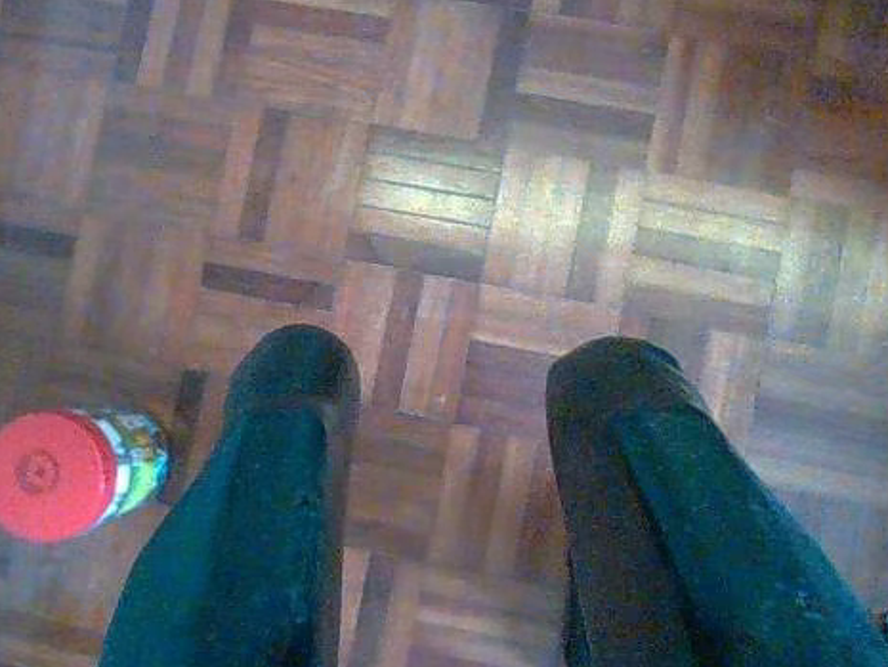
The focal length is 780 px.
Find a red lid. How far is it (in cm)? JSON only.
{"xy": [69, 471], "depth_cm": 57.3}
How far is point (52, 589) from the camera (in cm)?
69.7
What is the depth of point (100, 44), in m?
0.718
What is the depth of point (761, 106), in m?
0.660
